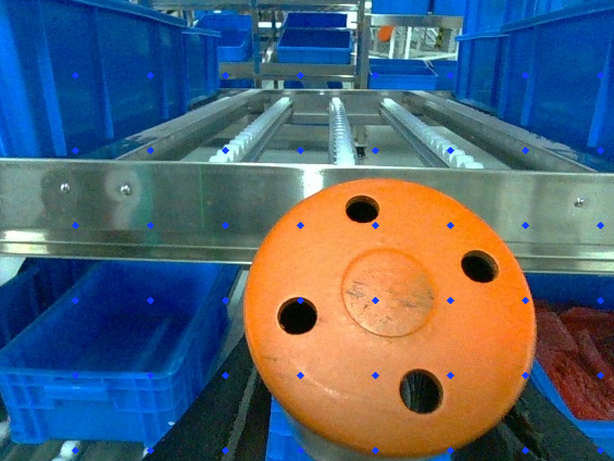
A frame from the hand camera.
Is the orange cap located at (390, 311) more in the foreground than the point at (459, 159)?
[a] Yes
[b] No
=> a
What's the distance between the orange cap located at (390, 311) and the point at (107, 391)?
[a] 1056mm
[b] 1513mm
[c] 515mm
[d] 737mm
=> d
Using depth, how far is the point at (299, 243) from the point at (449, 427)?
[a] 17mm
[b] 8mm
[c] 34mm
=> c
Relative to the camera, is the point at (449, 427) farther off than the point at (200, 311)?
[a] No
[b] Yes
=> a
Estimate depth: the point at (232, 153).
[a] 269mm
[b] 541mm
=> b
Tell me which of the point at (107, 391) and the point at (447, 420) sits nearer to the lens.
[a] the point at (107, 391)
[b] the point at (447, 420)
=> b
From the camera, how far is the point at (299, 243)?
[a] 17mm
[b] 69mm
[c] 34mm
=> b
